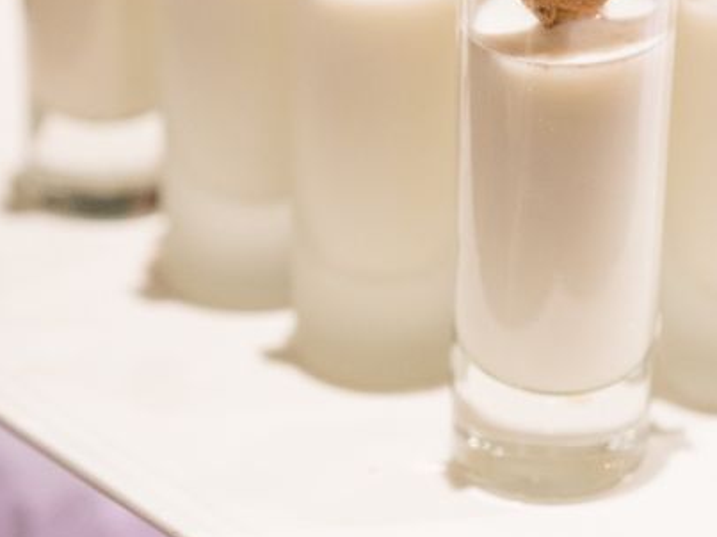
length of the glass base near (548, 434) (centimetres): 3.8
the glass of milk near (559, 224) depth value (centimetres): 72.0
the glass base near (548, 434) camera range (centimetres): 74.2
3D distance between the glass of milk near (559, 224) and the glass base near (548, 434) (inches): 1.9
